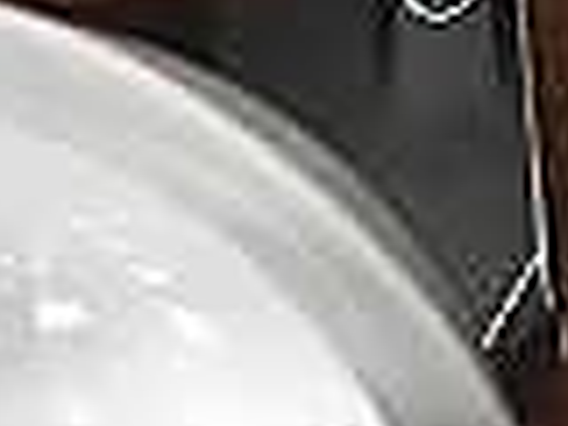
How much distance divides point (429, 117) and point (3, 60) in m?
0.35

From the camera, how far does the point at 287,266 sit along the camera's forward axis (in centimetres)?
13.0

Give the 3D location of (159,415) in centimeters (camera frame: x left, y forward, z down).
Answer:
(3.1, 16.6, 5.1)

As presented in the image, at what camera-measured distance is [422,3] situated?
445 millimetres

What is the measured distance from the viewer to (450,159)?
422 millimetres

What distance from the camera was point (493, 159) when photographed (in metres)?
0.42

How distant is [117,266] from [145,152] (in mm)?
45

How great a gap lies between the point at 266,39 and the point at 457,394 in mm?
410

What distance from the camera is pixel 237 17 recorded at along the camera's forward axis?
1.631 ft

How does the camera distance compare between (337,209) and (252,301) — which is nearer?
(337,209)

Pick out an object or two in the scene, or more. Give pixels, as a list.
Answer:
- white bowl [53,287]

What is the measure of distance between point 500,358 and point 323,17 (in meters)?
0.27

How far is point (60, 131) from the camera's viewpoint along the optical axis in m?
0.14

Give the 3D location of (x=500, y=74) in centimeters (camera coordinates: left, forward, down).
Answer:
(-14.8, 42.8, -9.5)

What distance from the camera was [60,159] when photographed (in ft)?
0.51

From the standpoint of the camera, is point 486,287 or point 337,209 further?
point 486,287

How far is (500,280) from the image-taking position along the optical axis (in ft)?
1.32

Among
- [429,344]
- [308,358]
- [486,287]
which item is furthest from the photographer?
[486,287]
